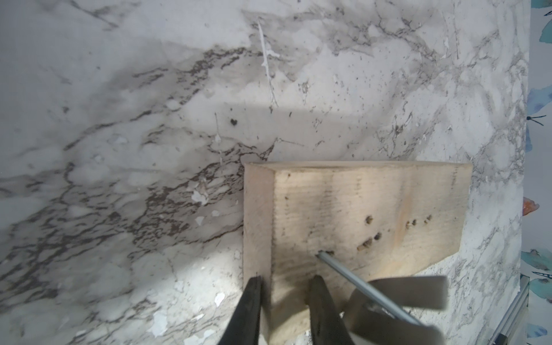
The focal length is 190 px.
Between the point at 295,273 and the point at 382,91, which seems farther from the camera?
the point at 382,91

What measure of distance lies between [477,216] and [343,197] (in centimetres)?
30.1

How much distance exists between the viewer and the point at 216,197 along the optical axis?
0.10 m

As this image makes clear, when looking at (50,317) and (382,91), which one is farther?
(382,91)

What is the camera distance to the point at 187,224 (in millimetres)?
93

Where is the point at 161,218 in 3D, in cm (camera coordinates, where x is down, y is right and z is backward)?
(1.8, -5.3, -8.8)

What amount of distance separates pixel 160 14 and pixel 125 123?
4.4 centimetres

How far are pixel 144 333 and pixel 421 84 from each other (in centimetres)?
25.0

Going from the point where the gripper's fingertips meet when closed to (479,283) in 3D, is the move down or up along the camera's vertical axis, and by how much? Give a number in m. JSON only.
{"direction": "down", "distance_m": 0.106}

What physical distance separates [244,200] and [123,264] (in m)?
0.06

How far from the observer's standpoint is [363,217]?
100 mm

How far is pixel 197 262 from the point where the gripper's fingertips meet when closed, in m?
0.04

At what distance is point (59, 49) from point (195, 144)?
5.2cm

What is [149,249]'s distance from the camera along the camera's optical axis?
0.285 feet

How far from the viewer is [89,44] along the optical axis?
0.07 metres

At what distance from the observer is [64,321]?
76 mm

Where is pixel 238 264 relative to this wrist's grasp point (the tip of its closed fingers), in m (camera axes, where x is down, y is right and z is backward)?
(-0.004, -0.022, -0.012)

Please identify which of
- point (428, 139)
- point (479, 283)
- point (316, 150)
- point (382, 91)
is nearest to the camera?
point (316, 150)

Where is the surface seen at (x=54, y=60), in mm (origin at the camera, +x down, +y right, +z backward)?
(-37, -77, -67)

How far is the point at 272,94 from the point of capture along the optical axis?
106mm

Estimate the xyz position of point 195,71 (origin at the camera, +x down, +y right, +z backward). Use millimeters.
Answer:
(-44, -37, -87)

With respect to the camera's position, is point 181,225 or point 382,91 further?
point 382,91

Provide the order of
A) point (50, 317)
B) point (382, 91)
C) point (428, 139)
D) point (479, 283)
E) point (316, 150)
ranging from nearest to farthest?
point (50, 317)
point (316, 150)
point (382, 91)
point (428, 139)
point (479, 283)

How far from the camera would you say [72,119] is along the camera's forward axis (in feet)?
0.23

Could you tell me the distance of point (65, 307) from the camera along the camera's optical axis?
7.6cm

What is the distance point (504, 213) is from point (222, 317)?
0.46 metres

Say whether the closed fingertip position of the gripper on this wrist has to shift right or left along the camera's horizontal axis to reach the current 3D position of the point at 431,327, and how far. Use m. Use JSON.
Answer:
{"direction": "right", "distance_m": 0.062}
